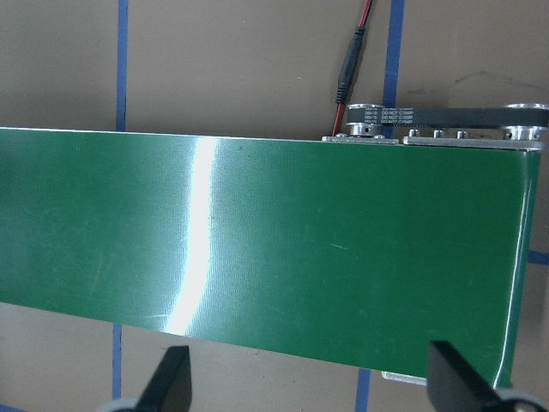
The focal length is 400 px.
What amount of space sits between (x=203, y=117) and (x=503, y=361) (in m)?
0.293

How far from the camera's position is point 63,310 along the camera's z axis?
32.8 cm

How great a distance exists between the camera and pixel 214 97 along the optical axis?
349 millimetres

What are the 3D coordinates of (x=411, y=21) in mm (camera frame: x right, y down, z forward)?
(101, -140, 304)

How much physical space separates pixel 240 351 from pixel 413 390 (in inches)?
6.12

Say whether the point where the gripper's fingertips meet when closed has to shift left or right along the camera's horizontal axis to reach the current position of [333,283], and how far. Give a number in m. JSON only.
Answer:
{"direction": "right", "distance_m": 0.026}

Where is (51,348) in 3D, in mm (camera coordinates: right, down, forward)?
(-246, 156, 425)

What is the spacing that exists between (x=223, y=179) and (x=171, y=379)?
0.179m

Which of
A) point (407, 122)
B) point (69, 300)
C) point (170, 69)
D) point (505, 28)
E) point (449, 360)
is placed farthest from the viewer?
point (170, 69)

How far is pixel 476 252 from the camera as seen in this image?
248mm

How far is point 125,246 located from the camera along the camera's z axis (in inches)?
12.17

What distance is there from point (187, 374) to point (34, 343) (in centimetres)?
38.4

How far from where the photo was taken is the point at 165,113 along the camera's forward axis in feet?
1.189

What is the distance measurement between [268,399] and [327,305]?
15.1 centimetres

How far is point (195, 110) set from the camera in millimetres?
355

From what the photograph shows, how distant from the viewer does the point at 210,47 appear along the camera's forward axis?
0.346 metres

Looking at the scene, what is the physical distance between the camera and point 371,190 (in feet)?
0.850

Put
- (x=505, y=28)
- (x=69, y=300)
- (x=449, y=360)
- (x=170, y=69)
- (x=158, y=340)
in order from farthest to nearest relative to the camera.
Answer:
(x=158, y=340), (x=170, y=69), (x=69, y=300), (x=505, y=28), (x=449, y=360)

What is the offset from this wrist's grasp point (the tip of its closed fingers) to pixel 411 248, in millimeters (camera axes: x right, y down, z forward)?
(74, -31, 97)

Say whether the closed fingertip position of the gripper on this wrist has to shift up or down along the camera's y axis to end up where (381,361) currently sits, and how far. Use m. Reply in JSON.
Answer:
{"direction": "down", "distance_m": 0.047}

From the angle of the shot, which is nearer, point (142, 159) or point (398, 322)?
point (398, 322)

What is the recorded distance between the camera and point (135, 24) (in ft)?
1.186

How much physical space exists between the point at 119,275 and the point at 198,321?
7.4 cm

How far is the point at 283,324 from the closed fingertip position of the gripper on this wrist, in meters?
0.126

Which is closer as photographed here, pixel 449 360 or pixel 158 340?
pixel 449 360

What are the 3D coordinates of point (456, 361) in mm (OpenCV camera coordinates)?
(57, 51, 127)

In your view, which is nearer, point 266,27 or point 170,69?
point 266,27
